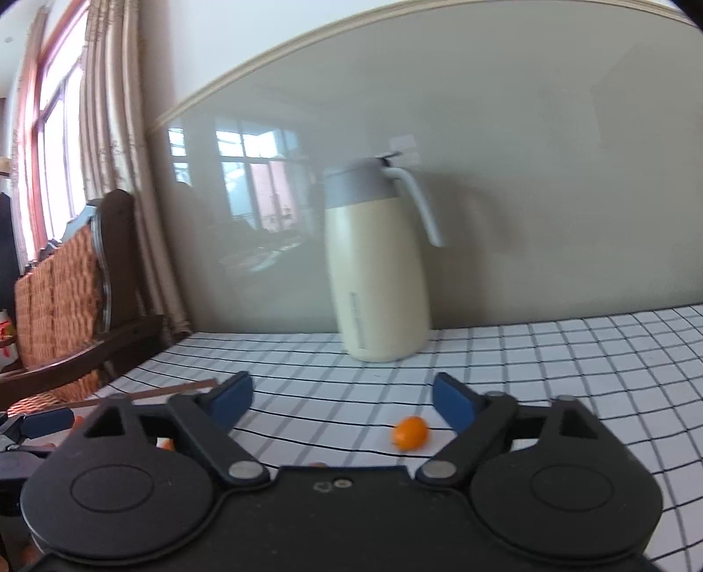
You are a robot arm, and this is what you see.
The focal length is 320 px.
Measured point to point, the spot at pixel (407, 545) and the checked tablecloth @ (571, 352) are 41.6 centimeters apart.
The distance from the camera to the spot at pixel (472, 244) comes out to 48.3 centimeters.
Looking through the camera, the checked tablecloth @ (571, 352) is about 34.3 centimeters away.
The Euclidean distance from the spot at pixel (201, 256) to the spot at pixel (105, 149) measures 45.5 centimeters.
The estimated depth of the spot at pixel (602, 225) from the camera is 38.5 centimeters.
When the spot at pixel (282, 280) and the spot at pixel (610, 262) are compared by distance to the camera, the closer is the spot at pixel (610, 262).
The spot at pixel (407, 545) appears at a camera distance of 3.9 centimeters.
The spot at pixel (201, 256) is at a depth of 71.5 centimeters.
